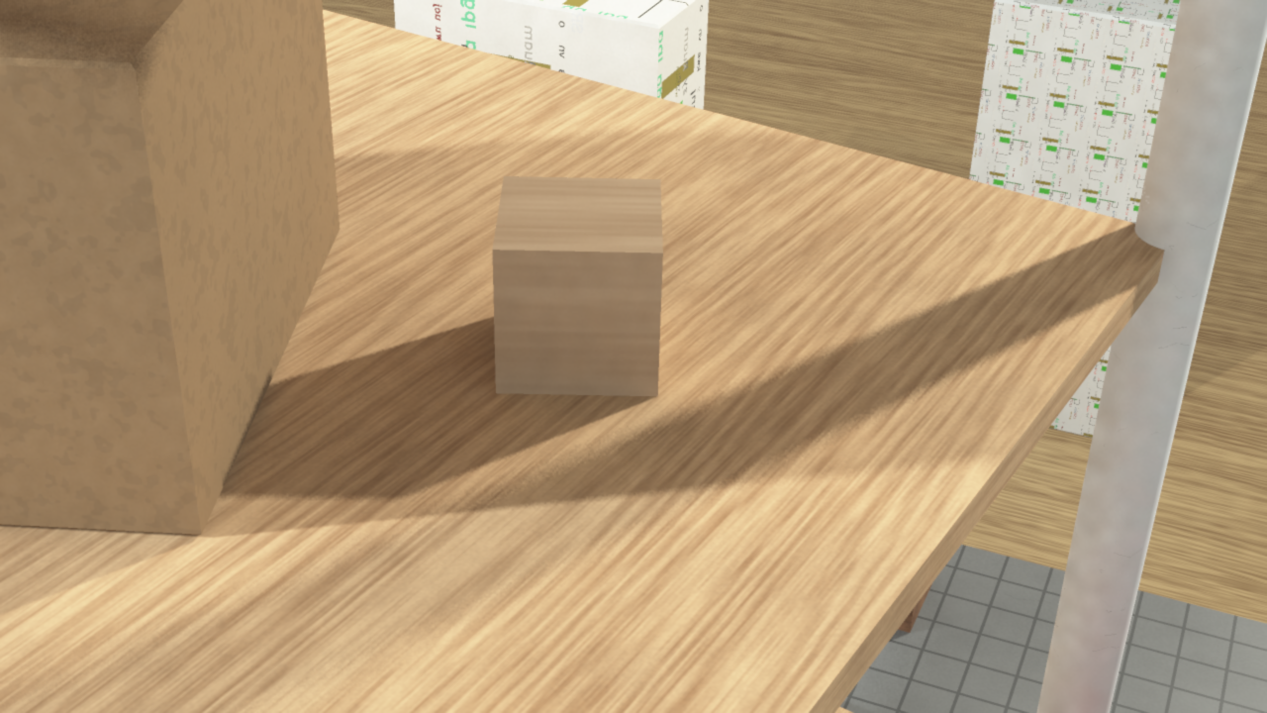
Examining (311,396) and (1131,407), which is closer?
(311,396)

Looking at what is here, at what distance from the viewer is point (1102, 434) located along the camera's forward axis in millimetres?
388

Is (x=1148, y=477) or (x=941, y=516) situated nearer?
(x=941, y=516)

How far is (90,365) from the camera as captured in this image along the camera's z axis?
0.248m

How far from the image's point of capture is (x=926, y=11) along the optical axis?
12.011 feet

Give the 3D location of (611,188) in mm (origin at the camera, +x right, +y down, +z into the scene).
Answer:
(-4, -31, 309)

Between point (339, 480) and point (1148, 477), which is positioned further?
point (1148, 477)

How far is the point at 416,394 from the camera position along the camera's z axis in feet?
0.990

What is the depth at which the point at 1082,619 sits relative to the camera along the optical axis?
1.352 feet

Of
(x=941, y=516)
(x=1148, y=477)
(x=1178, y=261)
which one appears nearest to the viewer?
(x=941, y=516)

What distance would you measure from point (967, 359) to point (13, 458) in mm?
172

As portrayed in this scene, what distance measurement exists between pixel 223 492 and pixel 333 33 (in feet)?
0.702

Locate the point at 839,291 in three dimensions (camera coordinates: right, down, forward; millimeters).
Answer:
(42, -13, 338)

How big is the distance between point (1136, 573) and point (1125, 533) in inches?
0.60

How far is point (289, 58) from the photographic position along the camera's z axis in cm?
30.5

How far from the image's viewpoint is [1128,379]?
37.6cm

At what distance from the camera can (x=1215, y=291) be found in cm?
259.3

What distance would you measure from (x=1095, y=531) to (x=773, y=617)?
173mm

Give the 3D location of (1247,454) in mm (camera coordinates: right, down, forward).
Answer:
(820, 130, 2211)

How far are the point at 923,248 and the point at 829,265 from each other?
23mm

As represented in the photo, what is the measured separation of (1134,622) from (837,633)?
0.314 meters

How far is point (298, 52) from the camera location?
31.2cm

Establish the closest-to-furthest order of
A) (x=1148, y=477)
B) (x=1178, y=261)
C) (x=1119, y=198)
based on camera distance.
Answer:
1. (x=1178, y=261)
2. (x=1148, y=477)
3. (x=1119, y=198)
